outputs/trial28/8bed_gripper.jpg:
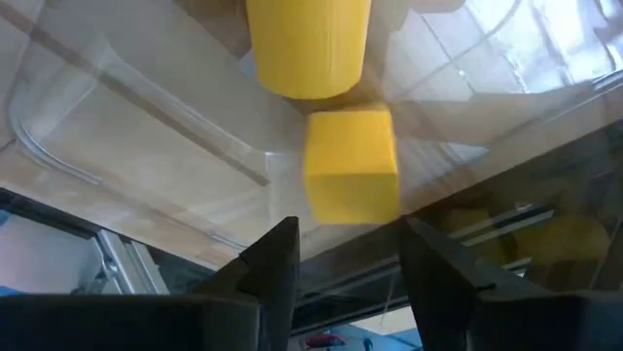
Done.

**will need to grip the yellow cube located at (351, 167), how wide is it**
0.030 metres

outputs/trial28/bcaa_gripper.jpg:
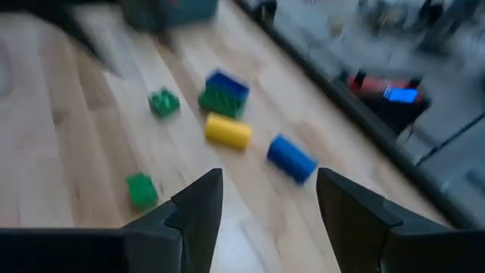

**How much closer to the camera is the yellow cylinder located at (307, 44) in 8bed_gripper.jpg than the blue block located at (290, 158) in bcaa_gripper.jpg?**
0.233 metres

